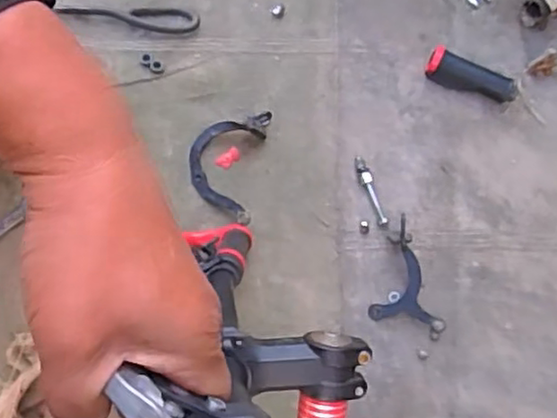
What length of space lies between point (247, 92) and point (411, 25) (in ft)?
0.693

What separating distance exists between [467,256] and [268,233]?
217 mm

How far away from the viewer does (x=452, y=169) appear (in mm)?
733

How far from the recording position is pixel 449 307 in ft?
2.306

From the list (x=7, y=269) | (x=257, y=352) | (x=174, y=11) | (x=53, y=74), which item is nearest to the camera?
(x=53, y=74)

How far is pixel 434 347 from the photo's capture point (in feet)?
2.269

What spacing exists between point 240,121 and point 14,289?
0.984 feet

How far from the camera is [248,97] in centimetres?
75.1

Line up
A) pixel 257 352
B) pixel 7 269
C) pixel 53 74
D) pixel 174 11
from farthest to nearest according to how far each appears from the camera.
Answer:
pixel 174 11 → pixel 7 269 → pixel 257 352 → pixel 53 74

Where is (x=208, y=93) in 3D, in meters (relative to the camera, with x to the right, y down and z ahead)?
(-0.080, -0.132, 0.749)

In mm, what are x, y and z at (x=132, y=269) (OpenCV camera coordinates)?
(-55, 23, 245)

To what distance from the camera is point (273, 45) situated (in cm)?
76.7

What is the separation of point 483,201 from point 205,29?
374 millimetres

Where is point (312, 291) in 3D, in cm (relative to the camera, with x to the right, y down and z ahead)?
(3.7, 9.0, 70.9)

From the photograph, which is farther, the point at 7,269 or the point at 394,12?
the point at 394,12

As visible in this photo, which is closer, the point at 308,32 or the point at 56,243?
the point at 56,243

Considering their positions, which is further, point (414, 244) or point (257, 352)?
point (414, 244)

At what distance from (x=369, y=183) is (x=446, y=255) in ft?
0.372

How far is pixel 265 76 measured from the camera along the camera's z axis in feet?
2.485

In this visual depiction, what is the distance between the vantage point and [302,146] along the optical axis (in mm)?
732

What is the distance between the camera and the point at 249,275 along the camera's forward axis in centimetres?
70.2

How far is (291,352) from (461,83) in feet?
1.452

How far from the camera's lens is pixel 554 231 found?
2.359ft
